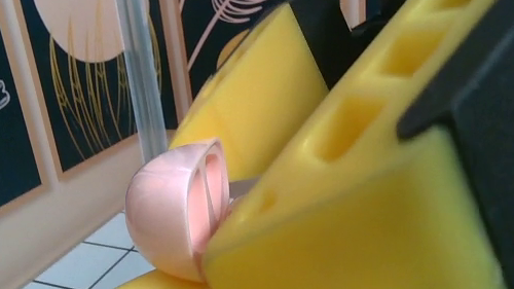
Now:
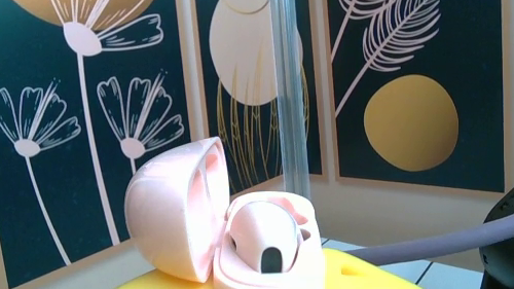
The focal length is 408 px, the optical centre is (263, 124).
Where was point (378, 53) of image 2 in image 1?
[227, 4]
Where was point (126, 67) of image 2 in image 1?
out of view
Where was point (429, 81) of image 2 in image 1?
hidden
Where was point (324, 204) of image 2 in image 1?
hidden
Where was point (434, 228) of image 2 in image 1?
hidden
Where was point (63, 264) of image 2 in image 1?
out of view
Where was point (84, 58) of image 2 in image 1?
out of view
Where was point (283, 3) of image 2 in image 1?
out of view
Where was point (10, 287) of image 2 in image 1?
out of view
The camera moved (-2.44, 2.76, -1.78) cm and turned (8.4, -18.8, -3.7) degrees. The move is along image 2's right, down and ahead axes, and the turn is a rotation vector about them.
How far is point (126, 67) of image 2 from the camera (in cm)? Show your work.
Same point in image 1: out of view, so can't triangulate
Depth by eye ≈ 60.5 cm
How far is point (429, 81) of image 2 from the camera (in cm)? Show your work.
Same point in image 1: hidden, so can't triangulate
Depth by eye ≈ 72.1 cm
